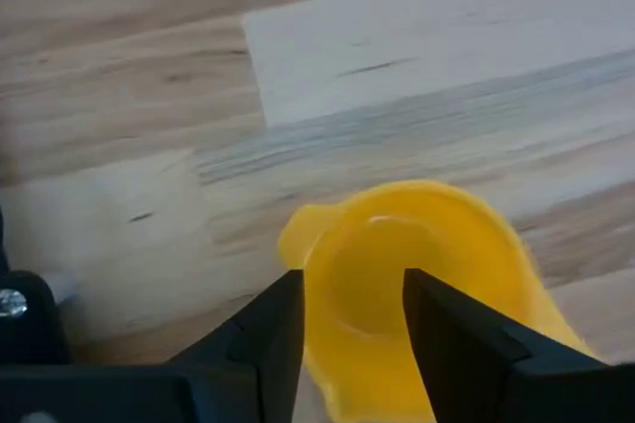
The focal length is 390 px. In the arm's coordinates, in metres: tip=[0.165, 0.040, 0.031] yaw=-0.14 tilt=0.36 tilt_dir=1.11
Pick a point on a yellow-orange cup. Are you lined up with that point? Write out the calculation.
Yellow-orange cup: pixel (371, 276)
Spot straight below the gripper: (335, 273)
Gap right in the image ~ 0.012 m
Gap up in the image ~ -0.001 m
Image right, in the arm's axes = (cos(yaw), sin(yaw)) = (cos(-0.14), sin(-0.14)) = (0.990, -0.140)
Image up, in the arm's axes = (-sin(yaw), cos(yaw)) = (0.140, 0.990)
Move = gap right * image right + gap up * image up = 0.012 * (0.990, -0.140) + (-0.001) * (0.140, 0.990) = (0.012, -0.003) m
New position = tip + move = (0.165, 0.040) + (0.012, -0.003) = (0.177, 0.037) m
Distance to move = sqrt(0.012**2 + (-0.003)**2) = 0.012 m
Lined up (within 0.02 m)? 0.012 < 0.02, so yes
